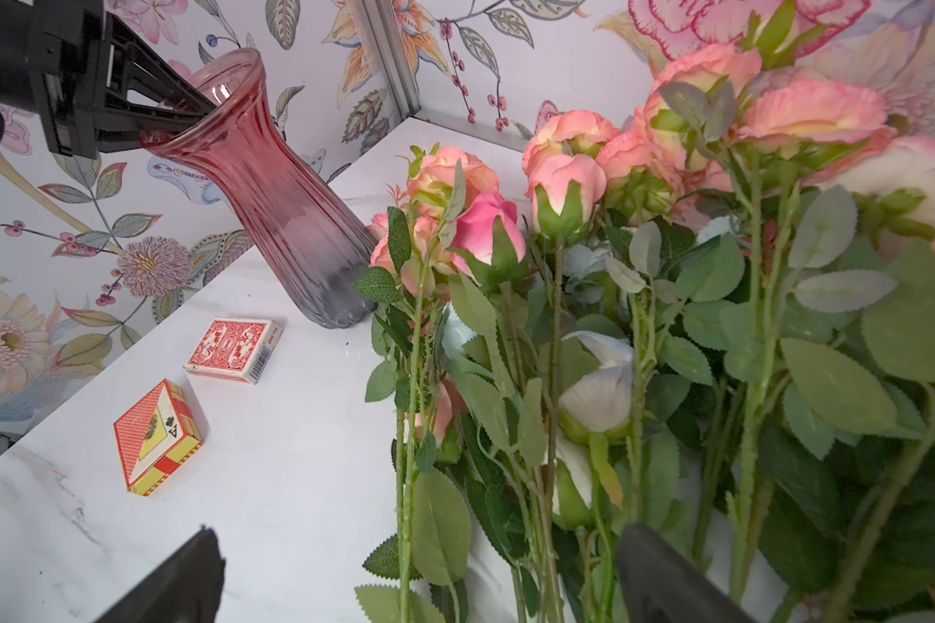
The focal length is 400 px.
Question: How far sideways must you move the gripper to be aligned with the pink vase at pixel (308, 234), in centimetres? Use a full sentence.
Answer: To line the gripper up with the pink vase at pixel (308, 234), it needs to move 9.4 centimetres left.

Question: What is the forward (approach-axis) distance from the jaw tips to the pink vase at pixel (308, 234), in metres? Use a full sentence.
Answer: Moving straight along its axis, the tool tip reaches the level of the pink vase at pixel (308, 234) after 0.274 metres.

